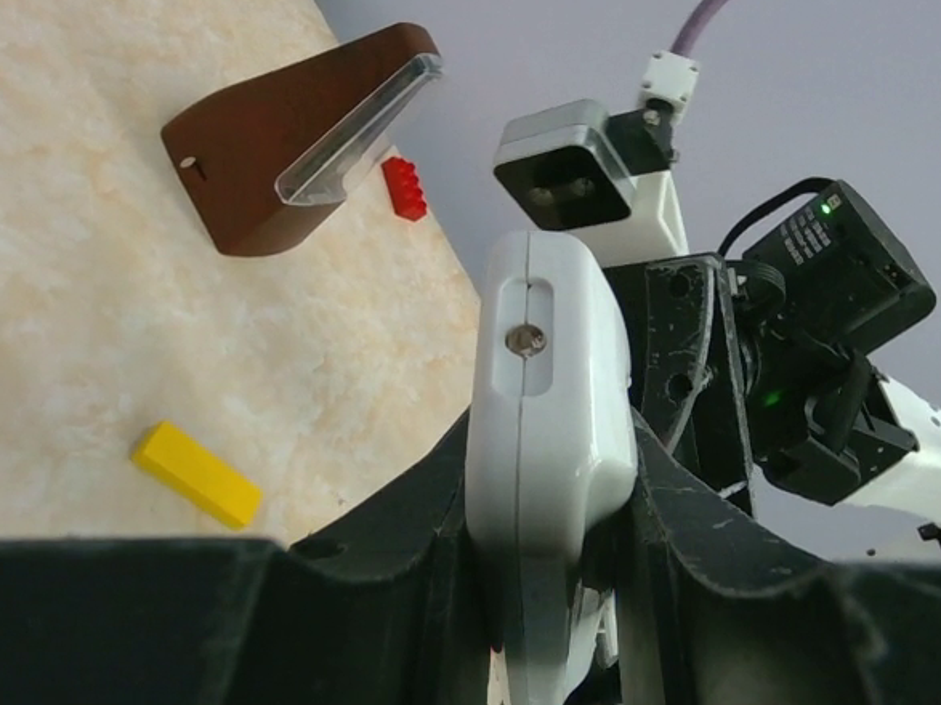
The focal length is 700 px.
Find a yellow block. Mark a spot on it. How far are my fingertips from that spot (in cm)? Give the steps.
Where the fingertips would meet: pixel (553, 422), depth ≈ 14.9 cm
Yellow block: pixel (170, 455), depth ≈ 38.8 cm
Ahead = object depth - fingertip depth = 38.8 - 14.9 = 23.9 cm
Right of the fingertips ≈ -21.6 cm
Down from the fingertips ≈ 5.1 cm
Total distance = √(ahead² + right² + down²) = √(23.9² + (-21.6)² + 5.1²) = 32.6 cm
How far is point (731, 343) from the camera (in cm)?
23.9
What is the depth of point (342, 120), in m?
0.458
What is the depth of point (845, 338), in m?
0.301
